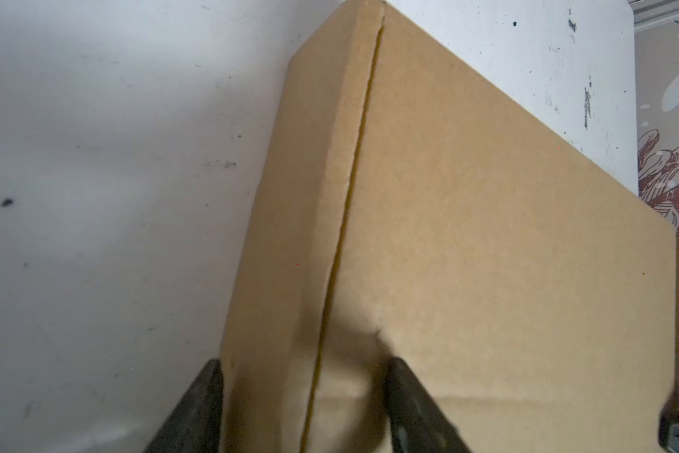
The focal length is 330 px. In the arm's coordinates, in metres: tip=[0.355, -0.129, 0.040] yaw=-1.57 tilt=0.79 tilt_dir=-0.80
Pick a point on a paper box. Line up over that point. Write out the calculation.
Paper box: at (494, 231)
Going straight down, the gripper lands at: (298, 376)
Offset right in the picture ≈ 0.076 m
Offset up in the picture ≈ 0.036 m
Picture right, in the arm's axes = (cos(yaw), sin(yaw)) = (cos(-1.57), sin(-1.57)) = (0.001, -1.000)
Picture up, in the arm's axes = (-sin(yaw), cos(yaw)) = (1.000, 0.001)
Move = offset right · picture right + offset up · picture up = 0.076 · (0.001, -1.000) + 0.036 · (1.000, 0.001) = (0.036, -0.076) m
Target = tip + move = (0.355, -0.129) + (0.036, -0.076) = (0.391, -0.205) m
Distance to move = √(0.036² + (-0.076)²) = 0.084 m
Lined up to begin with (within 0.02 m)? 0.084 ≥ 0.02, so no
